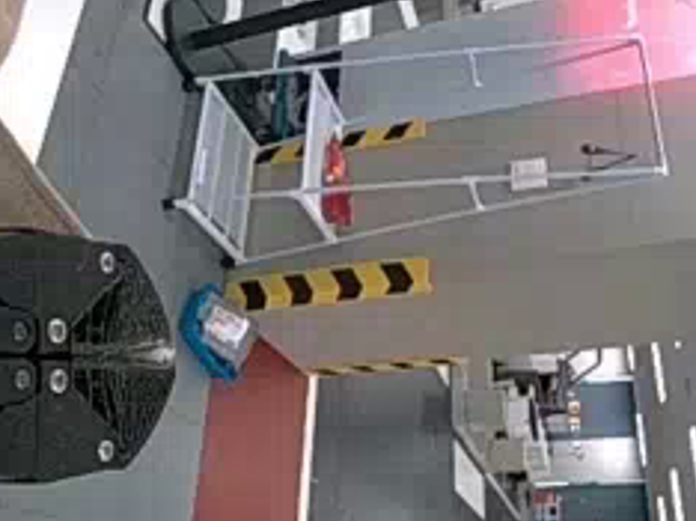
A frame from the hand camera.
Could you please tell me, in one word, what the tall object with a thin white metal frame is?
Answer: Rack
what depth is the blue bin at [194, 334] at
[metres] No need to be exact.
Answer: Approximately 2.2 metres.
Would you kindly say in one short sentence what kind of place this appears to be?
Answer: It appears to be an indoor workspace or lab.
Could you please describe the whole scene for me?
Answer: The photo is turned sideways and shows a white-framed rack with a red item on its shelf, standing on a grey floor near a wall. Next to it is a small container with a blue liner, close to yellow and black striped markings. A black gripper is visible at the left edge, and equipment can be seen through an opening in the background.
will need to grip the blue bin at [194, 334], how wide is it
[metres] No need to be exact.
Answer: Approximately 0.3 metres.
